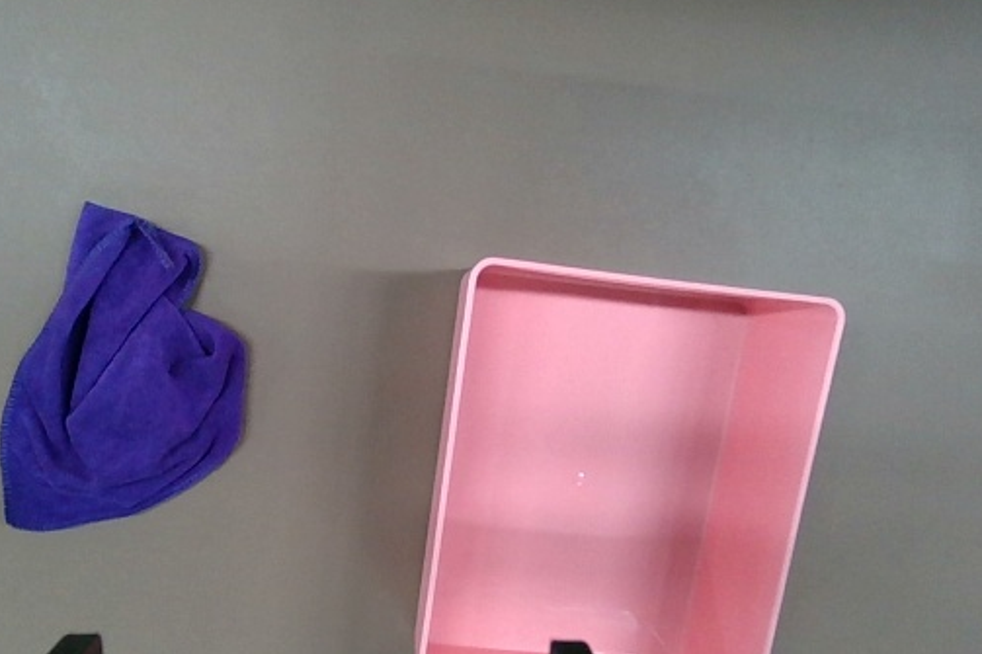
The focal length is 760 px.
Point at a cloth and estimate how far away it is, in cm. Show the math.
Location: (125, 407)
Edge pixels: (79, 523), (194, 244)
Span in the image = sqrt((194 - 79)**2 + (523 - 244)**2) = 302 px
Actual span ~ 23.4 cm
Depth = focal length * actual span / span in the image = 760 * 23.4 / 302 = 58.9 cm
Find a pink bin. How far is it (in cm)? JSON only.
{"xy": [633, 416], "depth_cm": 58.2}
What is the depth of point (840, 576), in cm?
61.4
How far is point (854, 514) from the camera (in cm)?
60.5
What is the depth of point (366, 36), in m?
0.528
